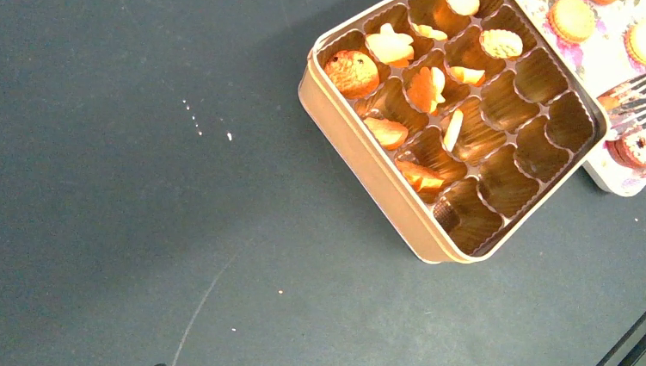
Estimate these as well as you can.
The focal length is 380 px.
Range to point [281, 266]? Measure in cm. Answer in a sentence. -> The distance from the camera to point [281, 266] is 26.2 centimeters.
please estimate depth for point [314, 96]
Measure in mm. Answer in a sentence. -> The z-distance from the camera to point [314, 96] is 264 millimeters.
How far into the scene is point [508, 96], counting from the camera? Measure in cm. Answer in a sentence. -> From where the picture was taken, point [508, 96] is about 28.6 centimeters away.
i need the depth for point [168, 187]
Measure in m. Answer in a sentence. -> Looking through the camera, point [168, 187] is about 0.258 meters away.
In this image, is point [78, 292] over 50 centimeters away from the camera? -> no
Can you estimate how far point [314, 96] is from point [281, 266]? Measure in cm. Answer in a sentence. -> The 3D distance between point [281, 266] and point [314, 96] comes to 12.1 centimeters.
